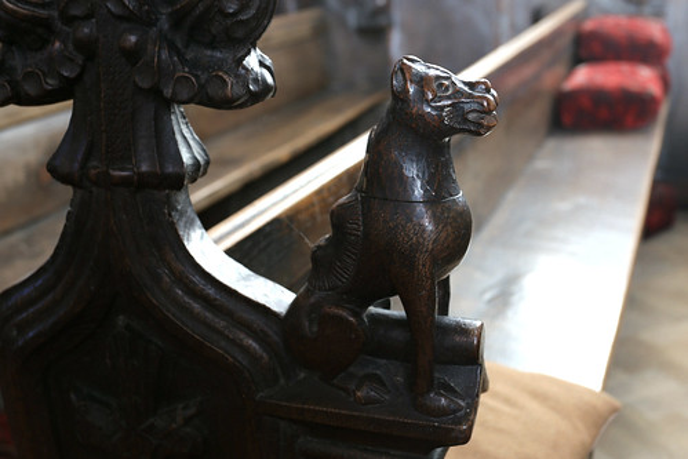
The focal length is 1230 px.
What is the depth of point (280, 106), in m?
3.830
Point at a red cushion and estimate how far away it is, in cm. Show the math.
Position in the image: (610, 95)
Edges: (559, 102), (663, 90)
Span in pixels = √((663 − 559)² + (102 − 90)²) = 105 px
Real span ≈ 30.0 cm
Distance from the camera = focal length × real span ÷ span in pixels = 1230 × 30.0 ÷ 105 = 351.4 cm
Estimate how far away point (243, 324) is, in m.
1.322
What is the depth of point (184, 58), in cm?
127.4
